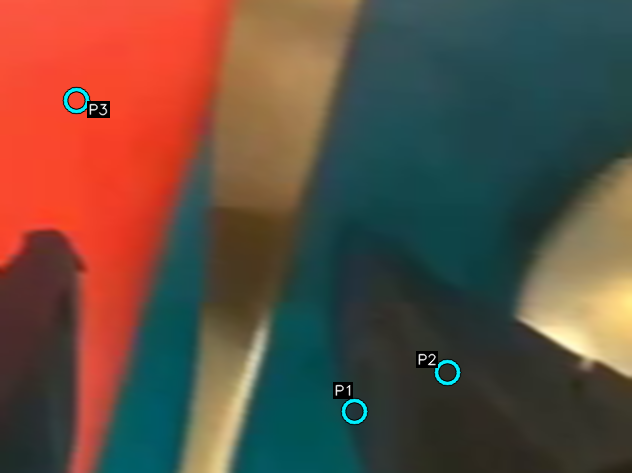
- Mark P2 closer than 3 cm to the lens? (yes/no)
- no
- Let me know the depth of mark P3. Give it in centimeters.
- 11.6 cm
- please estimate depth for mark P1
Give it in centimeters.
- 10.5 cm
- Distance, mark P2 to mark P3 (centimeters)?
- 5.8 cm
